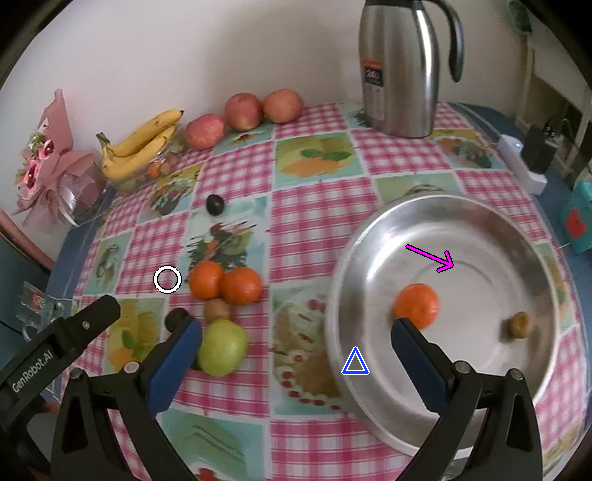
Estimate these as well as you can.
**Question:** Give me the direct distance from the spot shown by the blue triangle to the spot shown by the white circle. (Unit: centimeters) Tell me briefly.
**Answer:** Estimated: 23 cm.

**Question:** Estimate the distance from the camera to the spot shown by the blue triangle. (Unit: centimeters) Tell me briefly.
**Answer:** 15 cm from the camera.

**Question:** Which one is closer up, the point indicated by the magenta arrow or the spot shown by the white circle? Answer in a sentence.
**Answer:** It looks like the point indicated by the magenta arrow is nearer.

